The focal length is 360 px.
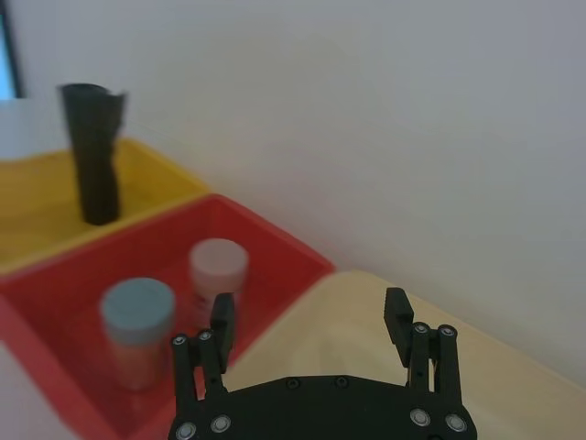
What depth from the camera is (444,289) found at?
14.89 inches

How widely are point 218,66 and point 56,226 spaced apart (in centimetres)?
27.8

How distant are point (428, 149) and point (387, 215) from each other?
8.5 cm

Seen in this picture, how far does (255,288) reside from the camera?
424mm

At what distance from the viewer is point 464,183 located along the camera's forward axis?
0.322 meters

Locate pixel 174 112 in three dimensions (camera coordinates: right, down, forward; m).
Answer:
(-0.167, -0.150, 0.498)

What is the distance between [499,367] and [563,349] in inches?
2.58

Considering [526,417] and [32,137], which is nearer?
[526,417]

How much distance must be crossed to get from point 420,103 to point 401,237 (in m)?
0.141

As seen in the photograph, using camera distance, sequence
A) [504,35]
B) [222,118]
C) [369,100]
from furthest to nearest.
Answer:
[222,118]
[369,100]
[504,35]

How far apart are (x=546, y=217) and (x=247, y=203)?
0.337 meters

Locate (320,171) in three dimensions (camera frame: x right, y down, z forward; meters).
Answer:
(0.029, -0.055, 0.415)

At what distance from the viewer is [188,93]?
1.547 feet

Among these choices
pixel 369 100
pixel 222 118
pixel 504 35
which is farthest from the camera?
pixel 222 118

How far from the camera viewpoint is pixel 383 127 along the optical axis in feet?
1.138

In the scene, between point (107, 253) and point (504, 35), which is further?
point (107, 253)

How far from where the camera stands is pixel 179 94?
1.577 ft

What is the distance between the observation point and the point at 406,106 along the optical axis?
1.063ft

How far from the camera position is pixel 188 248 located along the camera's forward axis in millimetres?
437

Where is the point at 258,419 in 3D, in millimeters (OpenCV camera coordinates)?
(-10, 57, 102)

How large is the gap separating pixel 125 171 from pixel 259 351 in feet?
1.171

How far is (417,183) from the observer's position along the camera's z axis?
0.350m

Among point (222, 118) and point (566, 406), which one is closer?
point (566, 406)
